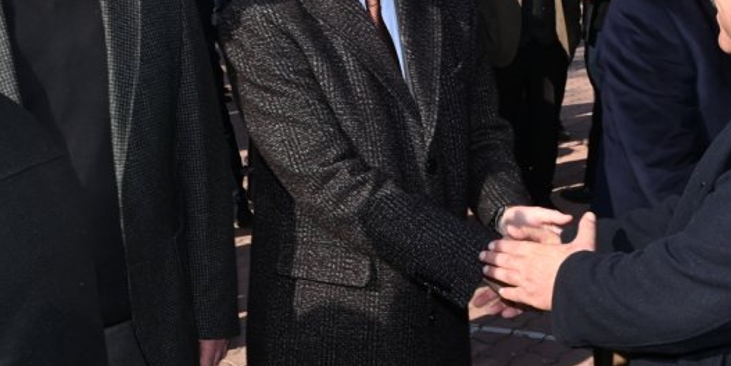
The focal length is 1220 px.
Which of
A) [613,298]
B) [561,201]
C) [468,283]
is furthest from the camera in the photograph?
[561,201]

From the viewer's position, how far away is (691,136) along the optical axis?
3129 mm

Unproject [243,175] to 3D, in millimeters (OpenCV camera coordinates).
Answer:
(-824, -55, 8303)

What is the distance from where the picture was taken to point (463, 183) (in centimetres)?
315

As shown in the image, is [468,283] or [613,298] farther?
[468,283]

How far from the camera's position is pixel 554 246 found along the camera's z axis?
8.37 ft

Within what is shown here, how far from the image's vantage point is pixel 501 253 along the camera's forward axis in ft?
8.52

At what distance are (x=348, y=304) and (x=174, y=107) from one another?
2.11ft

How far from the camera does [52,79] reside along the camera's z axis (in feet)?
9.25

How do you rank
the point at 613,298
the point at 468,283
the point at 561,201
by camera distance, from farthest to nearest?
1. the point at 561,201
2. the point at 468,283
3. the point at 613,298

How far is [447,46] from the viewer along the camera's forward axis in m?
3.12

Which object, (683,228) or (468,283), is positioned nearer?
(683,228)

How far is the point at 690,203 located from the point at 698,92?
0.97 m

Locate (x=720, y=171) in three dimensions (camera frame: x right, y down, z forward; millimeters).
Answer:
(622, -21, 2133)

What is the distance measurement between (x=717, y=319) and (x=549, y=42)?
19.2ft

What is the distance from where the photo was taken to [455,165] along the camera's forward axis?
3.10m

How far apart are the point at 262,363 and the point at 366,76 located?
2.47ft

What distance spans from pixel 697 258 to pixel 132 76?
55.5 inches

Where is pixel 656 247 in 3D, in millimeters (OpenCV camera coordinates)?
(510, 112, 2141)

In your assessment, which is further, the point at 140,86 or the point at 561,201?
the point at 561,201

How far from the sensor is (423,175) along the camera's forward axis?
298cm

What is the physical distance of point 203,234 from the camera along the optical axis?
3073 millimetres

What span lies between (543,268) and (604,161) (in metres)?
0.94
